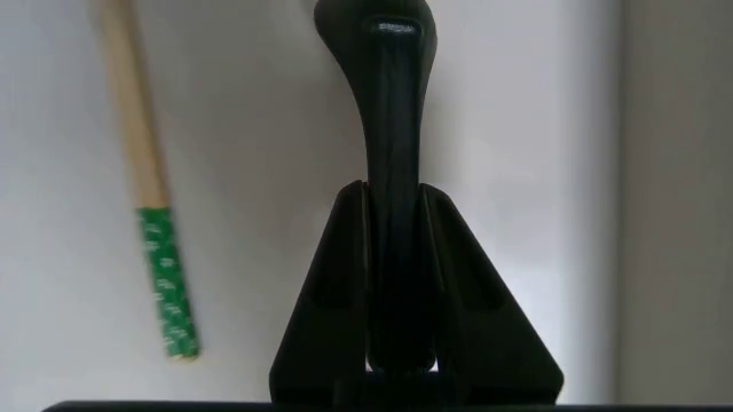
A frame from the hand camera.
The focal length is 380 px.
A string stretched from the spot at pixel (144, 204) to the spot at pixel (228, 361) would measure 9.2 centimeters.
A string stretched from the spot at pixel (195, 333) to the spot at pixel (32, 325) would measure 7.3 centimeters.
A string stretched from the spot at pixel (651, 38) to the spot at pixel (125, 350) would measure 28.7 centimeters.
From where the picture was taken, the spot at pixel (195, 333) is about 19.2 centimeters away.
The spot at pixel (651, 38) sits 15.9 centimeters from the camera.
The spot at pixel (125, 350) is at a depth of 18.9 centimeters.
